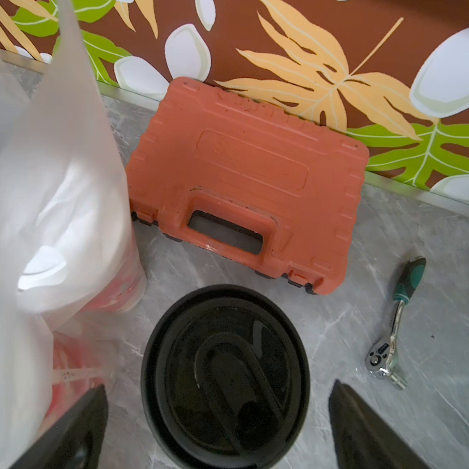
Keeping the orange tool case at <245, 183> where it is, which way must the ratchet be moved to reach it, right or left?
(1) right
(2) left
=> (2)
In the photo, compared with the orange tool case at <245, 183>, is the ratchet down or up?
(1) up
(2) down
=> (2)
